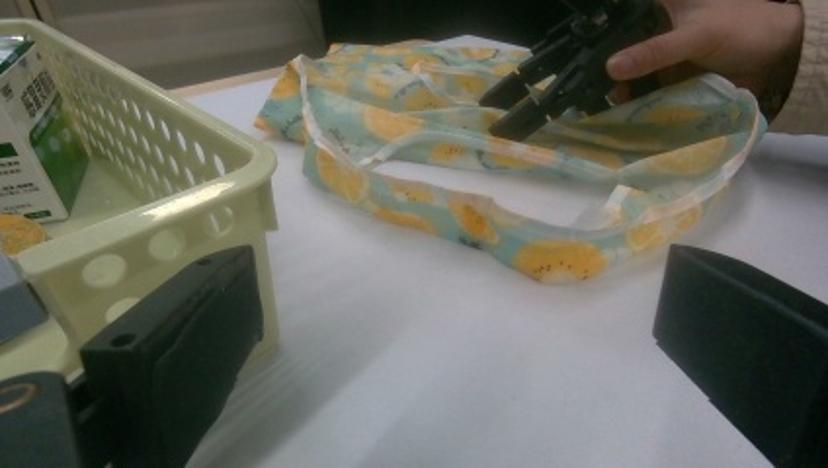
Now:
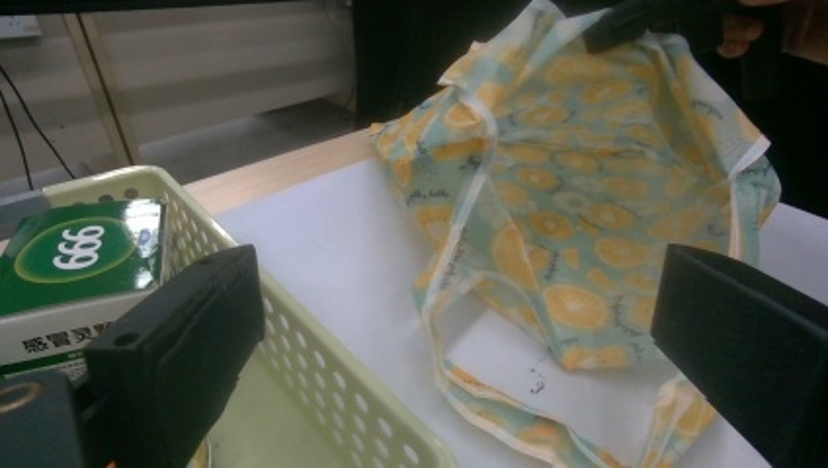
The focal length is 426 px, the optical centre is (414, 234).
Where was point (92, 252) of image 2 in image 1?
out of view
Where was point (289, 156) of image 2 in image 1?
[227, 81]
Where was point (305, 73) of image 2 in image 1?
[276, 58]
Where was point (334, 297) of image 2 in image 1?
hidden
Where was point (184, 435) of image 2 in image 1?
on the gripper
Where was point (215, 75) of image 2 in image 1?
[182, 60]
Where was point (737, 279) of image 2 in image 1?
on the gripper
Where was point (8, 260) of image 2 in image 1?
out of view
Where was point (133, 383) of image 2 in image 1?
on the gripper
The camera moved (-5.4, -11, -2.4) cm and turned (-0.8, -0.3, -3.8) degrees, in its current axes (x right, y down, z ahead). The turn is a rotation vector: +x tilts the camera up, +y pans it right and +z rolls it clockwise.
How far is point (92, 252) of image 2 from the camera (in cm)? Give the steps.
Match in image 1: out of view, so can't triangulate
Estimated depth ≈ 22.6 cm
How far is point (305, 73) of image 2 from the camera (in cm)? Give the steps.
Match in image 1: (276, 58)
Lens distortion: small
With the camera's turn undone = (276, 58) rotated by (0.8, 0.3, 3.8) degrees = (290, 43)
Disparity in y = 43 - 73 = -30 px
Pixels from centre = 43 - 234 = -191 px
Depth = (focal length * move down - pixels from centre * move ahead) / disparity = (426 * (-11) - (-191) * (-2.4)) / (-30) = (-4686 - 458.4) / (-30) = -5144.4 / (-30) = 171.5 cm
